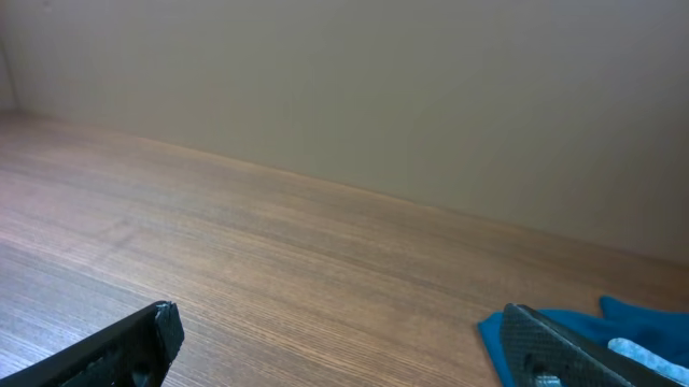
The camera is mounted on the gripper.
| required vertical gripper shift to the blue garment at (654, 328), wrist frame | Down 21.5 cm. |
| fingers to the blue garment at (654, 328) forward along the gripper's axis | 20.7 cm. |
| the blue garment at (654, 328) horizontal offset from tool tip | Right 33.3 cm. |
